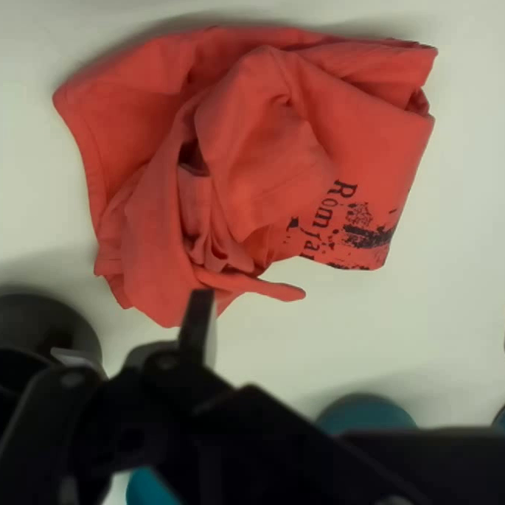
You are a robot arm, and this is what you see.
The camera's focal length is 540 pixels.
The shirt @ 258,144 measures 23.6cm across.
The estimated depth of the shirt @ 258,144 from the camera is 32.3cm.
